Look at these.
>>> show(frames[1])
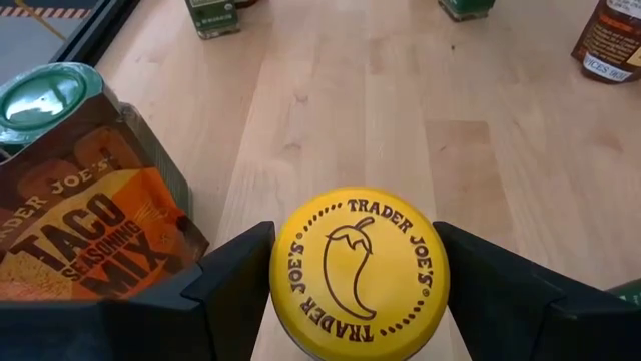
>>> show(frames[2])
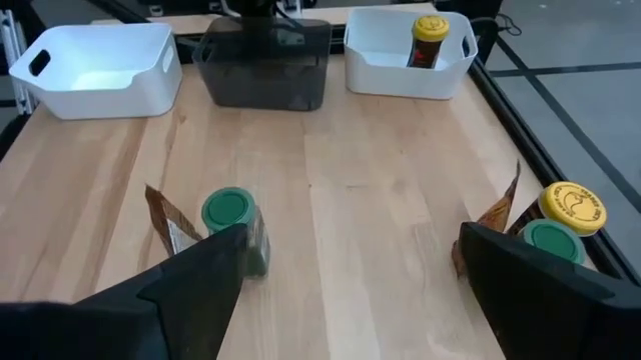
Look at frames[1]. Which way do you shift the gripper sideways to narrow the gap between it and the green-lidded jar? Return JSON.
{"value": "left"}

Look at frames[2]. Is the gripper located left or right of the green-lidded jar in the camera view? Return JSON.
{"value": "left"}

